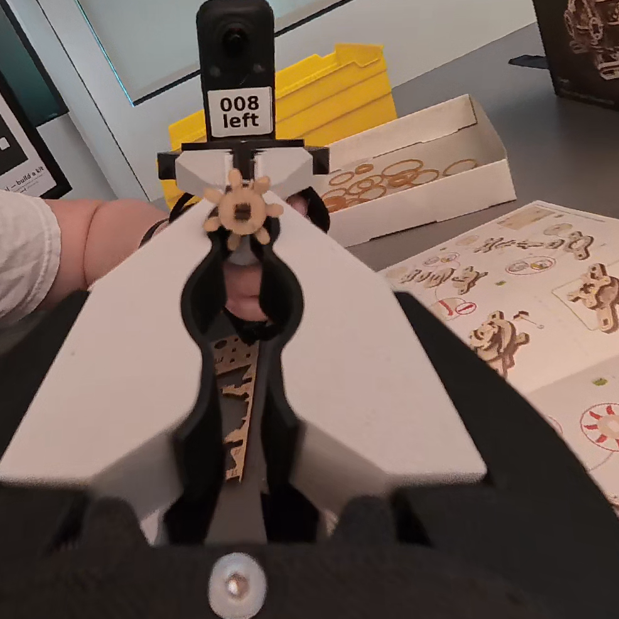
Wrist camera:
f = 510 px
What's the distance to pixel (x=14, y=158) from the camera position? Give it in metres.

0.862 m

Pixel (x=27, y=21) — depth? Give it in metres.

2.245 m

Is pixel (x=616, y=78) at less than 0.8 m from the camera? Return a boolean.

true

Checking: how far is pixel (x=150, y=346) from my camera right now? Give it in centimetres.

8.1 cm

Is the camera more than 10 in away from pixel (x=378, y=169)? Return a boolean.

true

